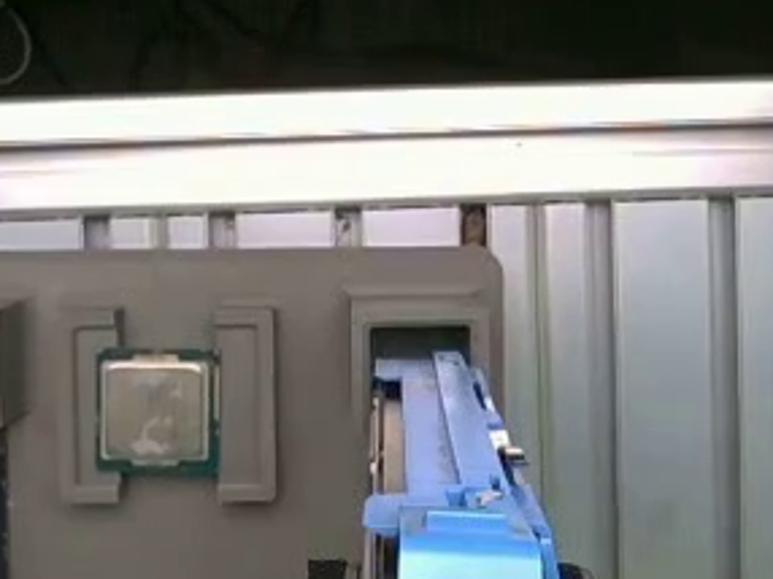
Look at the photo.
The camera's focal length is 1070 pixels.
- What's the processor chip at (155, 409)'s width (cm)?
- 3.6 cm.
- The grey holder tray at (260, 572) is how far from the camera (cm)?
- 33.4 cm.
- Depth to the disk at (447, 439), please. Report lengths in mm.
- 194 mm.
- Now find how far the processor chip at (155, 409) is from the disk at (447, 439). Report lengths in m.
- 0.151 m.
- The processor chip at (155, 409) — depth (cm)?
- 32.0 cm.
